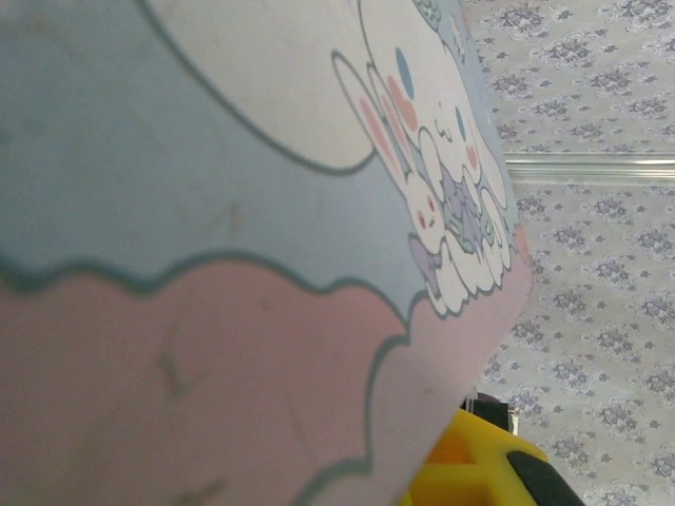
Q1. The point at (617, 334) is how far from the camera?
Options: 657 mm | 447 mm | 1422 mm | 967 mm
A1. 657 mm

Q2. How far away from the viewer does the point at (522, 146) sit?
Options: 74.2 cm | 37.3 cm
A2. 74.2 cm

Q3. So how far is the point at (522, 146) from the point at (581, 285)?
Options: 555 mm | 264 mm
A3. 264 mm

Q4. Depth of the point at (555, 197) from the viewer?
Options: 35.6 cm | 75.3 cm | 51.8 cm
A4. 75.3 cm

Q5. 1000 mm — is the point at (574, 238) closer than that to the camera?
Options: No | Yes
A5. Yes

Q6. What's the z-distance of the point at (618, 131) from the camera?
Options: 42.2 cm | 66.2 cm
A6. 66.2 cm

